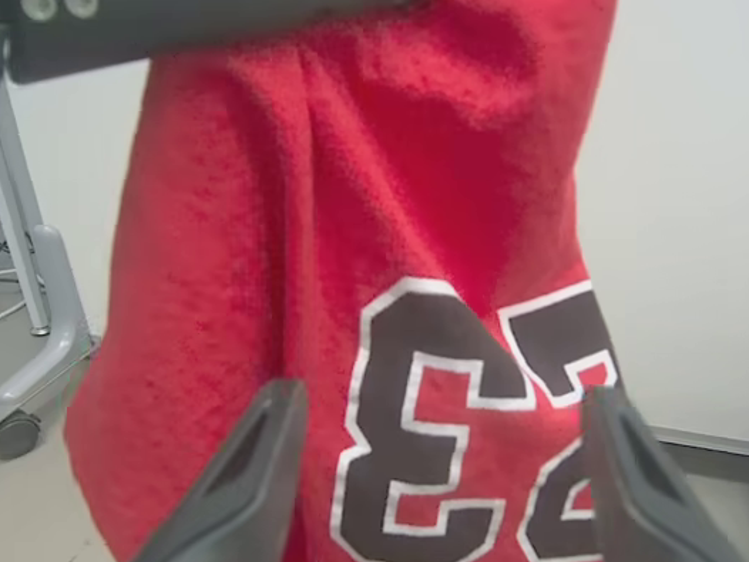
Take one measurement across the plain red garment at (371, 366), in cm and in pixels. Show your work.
Physical span ≈ 11.3 cm
Endpoints: (93, 366), (613, 367)
Span in the image = √((613 - 93)² + (367 - 366)²) = 520 px
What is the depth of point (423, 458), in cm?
15.2
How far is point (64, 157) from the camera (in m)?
0.818
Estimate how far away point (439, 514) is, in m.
0.159
